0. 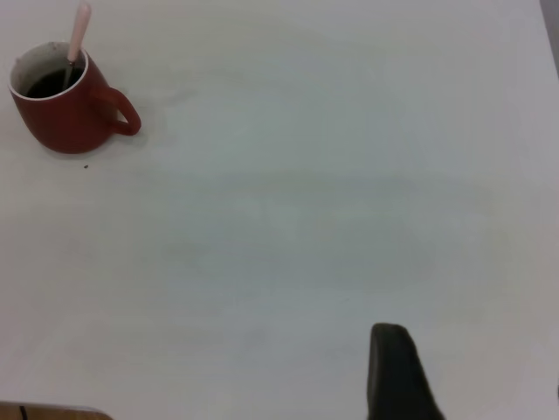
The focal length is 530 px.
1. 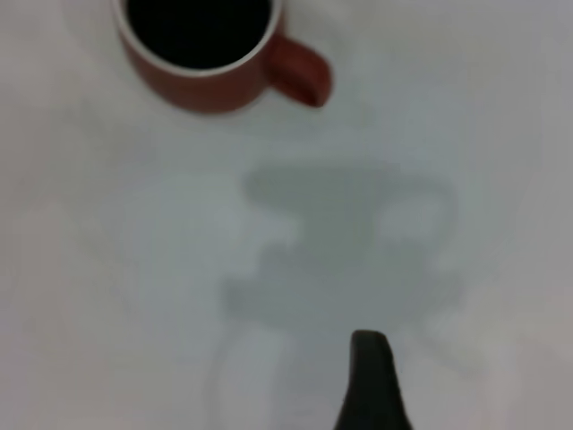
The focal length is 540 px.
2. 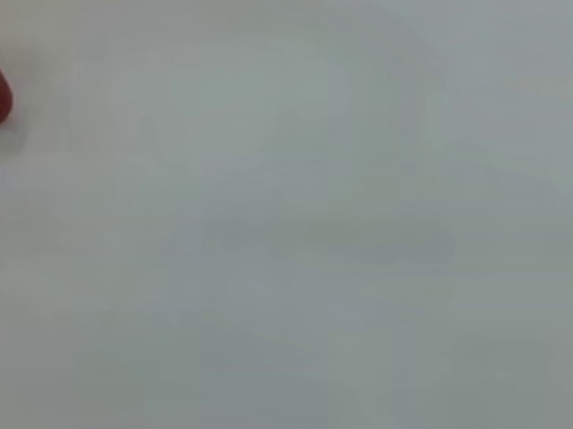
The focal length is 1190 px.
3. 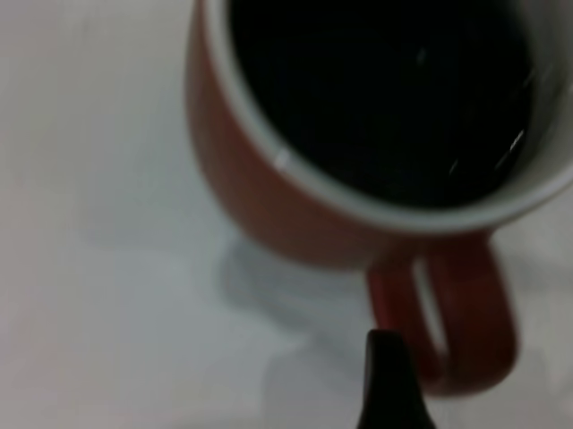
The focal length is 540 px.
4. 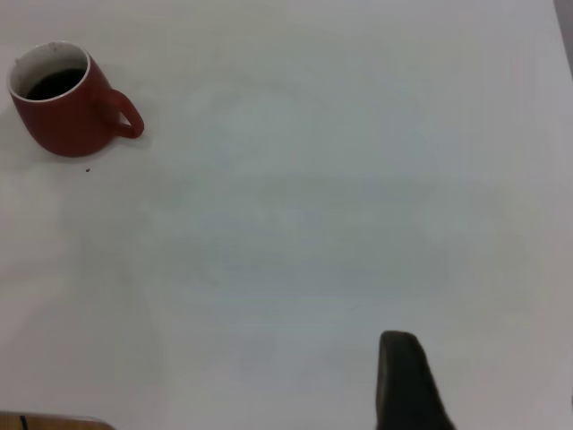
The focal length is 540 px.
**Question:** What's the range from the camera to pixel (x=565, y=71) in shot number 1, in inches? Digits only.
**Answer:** 14.9

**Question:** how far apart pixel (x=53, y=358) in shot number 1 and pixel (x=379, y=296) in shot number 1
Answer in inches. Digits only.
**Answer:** 8.3

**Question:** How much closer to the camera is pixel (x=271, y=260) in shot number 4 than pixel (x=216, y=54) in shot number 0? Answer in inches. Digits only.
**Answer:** 5.2

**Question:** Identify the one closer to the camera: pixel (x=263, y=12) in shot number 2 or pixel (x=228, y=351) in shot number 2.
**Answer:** pixel (x=228, y=351) in shot number 2

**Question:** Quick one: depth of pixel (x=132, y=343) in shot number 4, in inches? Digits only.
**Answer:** 18.9

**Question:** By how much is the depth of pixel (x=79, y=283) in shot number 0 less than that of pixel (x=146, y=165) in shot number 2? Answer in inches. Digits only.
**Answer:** 3.1

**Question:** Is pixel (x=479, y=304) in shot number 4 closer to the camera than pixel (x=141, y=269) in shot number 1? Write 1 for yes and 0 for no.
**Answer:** 0

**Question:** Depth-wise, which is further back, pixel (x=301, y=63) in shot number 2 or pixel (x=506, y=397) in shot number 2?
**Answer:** pixel (x=301, y=63) in shot number 2

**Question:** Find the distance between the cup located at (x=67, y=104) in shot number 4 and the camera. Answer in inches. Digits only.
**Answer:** 20.3

